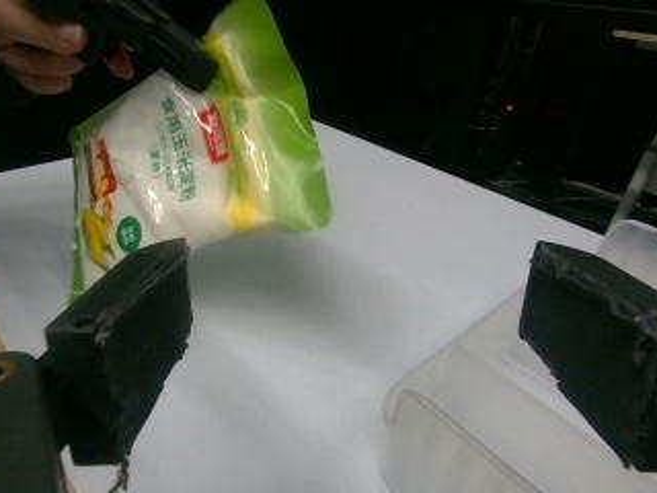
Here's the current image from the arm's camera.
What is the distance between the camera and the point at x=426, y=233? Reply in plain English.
It's 458 millimeters away.
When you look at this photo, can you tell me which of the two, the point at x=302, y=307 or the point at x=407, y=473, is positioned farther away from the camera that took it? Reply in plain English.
The point at x=302, y=307 is farther.
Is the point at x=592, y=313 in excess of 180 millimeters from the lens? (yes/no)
No.
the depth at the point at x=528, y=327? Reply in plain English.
About 97 millimeters from the camera.
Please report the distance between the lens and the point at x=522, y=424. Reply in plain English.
The camera is 225 millimeters from the point at x=522, y=424.
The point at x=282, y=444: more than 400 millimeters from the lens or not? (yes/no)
No.
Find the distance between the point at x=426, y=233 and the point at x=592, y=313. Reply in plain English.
approx 385 millimeters
